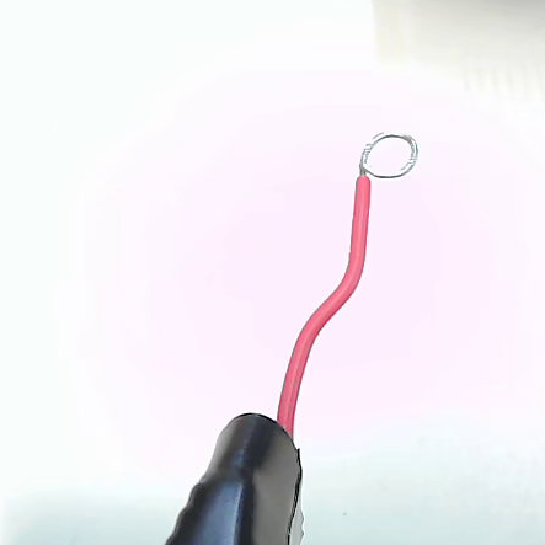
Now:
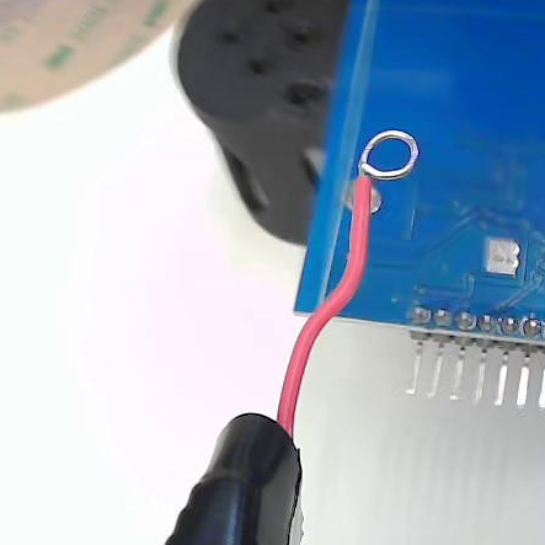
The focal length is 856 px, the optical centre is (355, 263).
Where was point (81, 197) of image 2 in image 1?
out of view
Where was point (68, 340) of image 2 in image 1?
[116, 52]
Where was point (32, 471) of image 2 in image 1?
[89, 168]
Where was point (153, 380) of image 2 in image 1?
[212, 63]
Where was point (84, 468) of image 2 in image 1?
[149, 148]
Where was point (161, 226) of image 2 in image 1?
out of view
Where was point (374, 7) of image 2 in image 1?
out of view
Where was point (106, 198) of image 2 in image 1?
out of view
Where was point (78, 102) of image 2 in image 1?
out of view
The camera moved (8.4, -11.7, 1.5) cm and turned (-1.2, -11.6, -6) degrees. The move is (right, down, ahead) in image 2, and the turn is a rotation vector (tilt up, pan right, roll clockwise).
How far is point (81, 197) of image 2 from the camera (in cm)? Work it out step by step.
In image 1: out of view, so can't triangulate
Depth by eye ≈ 31.2 cm
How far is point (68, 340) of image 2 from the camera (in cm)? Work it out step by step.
In image 1: (116, 52)
Lens distortion: too large to triangulate
Depth by eye ≈ 28.7 cm
